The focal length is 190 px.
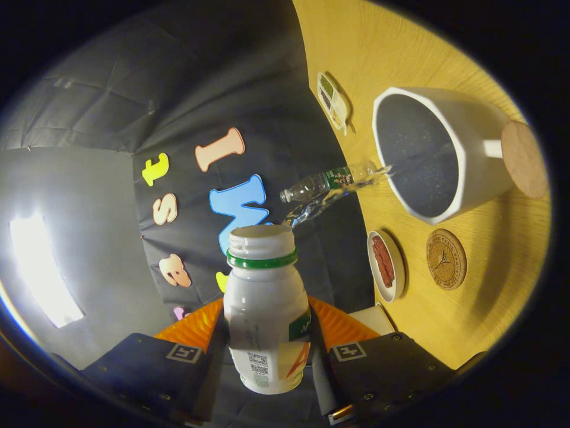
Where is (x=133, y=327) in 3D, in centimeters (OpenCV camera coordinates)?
(-135.7, 117.7, 104.9)

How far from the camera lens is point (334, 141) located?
74.7 cm

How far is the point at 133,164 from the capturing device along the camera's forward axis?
1.050m

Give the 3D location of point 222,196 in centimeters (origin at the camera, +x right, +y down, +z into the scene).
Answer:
(-29.1, -9.6, 87.5)

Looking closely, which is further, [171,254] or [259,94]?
[171,254]

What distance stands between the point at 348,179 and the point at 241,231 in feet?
0.985

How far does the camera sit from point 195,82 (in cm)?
60.7

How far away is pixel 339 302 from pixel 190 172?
1.017m

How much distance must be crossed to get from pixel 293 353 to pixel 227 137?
0.968 m

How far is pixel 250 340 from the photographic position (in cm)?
8.8

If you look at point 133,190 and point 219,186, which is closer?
point 219,186

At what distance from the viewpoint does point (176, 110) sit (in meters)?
0.743

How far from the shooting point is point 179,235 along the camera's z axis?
0.955 metres

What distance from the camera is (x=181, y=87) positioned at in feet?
1.974

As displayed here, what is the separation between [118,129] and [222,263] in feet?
3.347

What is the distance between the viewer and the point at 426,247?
225 mm

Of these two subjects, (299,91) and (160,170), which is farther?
(160,170)

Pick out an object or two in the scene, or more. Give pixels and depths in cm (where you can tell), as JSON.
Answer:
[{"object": "table", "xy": [484, 297]}, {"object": "clear plastic bottle", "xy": [330, 181]}, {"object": "small tray", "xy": [333, 101], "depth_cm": 39.3}, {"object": "small dish", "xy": [386, 264], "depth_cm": 39.0}, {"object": "cup", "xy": [437, 154]}, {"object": "coaster", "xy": [446, 259]}]
